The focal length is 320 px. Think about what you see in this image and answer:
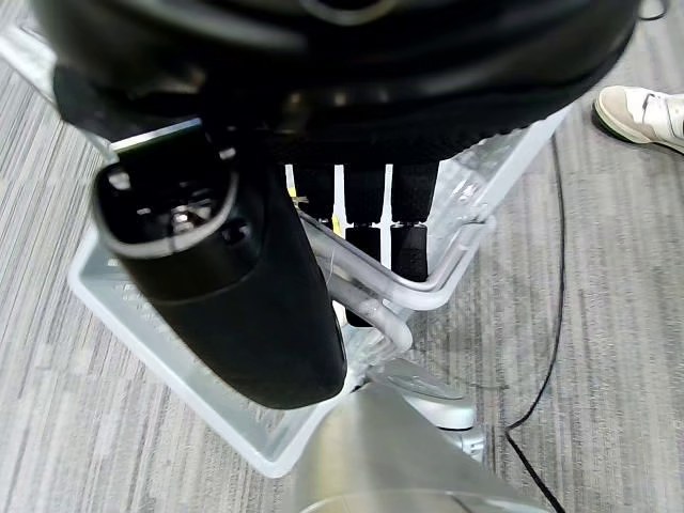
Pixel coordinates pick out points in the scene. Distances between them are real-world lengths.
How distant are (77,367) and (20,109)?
2.964 feet

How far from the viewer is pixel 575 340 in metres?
0.559

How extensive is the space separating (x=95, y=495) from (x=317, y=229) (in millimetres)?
864

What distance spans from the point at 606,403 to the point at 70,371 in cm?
106.7

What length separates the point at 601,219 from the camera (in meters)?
0.605

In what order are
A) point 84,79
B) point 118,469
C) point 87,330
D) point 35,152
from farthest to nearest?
1. point 35,152
2. point 87,330
3. point 118,469
4. point 84,79

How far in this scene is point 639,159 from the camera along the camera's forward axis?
622 mm

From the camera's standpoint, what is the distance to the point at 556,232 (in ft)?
2.010

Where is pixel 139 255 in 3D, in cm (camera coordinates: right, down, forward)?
(-3.2, -0.2, 5.1)

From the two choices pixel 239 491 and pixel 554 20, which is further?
pixel 239 491

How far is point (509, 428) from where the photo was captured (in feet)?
1.768

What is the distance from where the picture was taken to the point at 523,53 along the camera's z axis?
0.166ft

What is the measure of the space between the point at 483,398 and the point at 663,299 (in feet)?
1.152

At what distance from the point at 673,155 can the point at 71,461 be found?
4.452 ft

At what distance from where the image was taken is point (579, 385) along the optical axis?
0.539 meters

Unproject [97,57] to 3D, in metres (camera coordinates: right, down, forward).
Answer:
(-0.034, -0.029, 0.045)

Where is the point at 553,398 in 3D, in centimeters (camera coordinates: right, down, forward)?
(35.4, 22.1, 54.0)

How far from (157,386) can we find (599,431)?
818 mm

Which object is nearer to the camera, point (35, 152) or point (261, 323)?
point (261, 323)

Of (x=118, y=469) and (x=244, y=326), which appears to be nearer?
(x=244, y=326)

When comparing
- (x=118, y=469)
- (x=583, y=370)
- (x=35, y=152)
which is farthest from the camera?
(x=35, y=152)

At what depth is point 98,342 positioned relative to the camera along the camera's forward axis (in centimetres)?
73.9

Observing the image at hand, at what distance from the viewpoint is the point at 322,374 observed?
0.283ft
